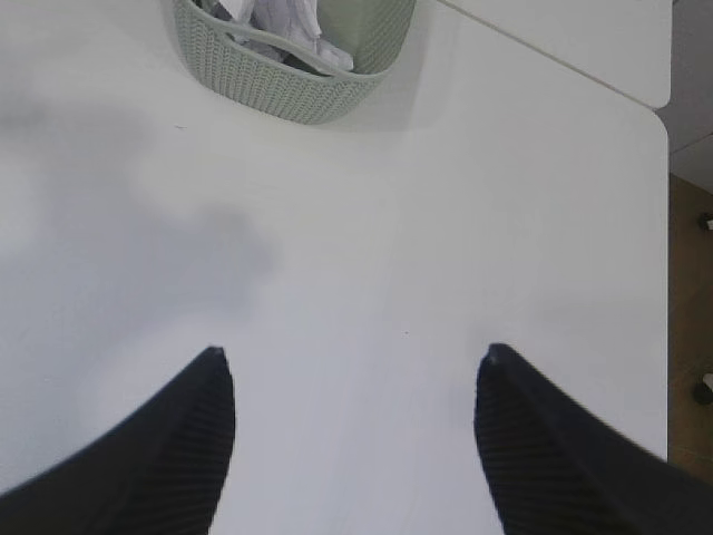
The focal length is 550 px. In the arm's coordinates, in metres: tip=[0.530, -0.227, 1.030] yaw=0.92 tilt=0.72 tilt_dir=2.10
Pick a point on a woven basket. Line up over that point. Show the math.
Woven basket: pixel (292, 89)
Where the gripper would land: (220, 371)
Error right in the image ≈ 0.034 m
Error up in the image ≈ 0.183 m
Image right, in the arm's axes = (cos(yaw), sin(yaw)) = (cos(0.92), sin(0.92)) = (0.606, 0.796)
Image up, in the arm's axes = (-sin(yaw), cos(yaw)) = (-0.796, 0.606)
Move = error right * image right + error up * image up = 0.034 * (0.606, 0.796) + 0.183 * (-0.796, 0.606) = (-0.125, 0.138) m
New position = tip + move = (0.530, -0.227) + (-0.125, 0.138) = (0.405, -0.089) m
Length of the move = sqrt((-0.125)^2 + 0.138^2) = 0.186 m
Lined up before moving (within 0.02 m)? 0.186 >= 0.02, so no
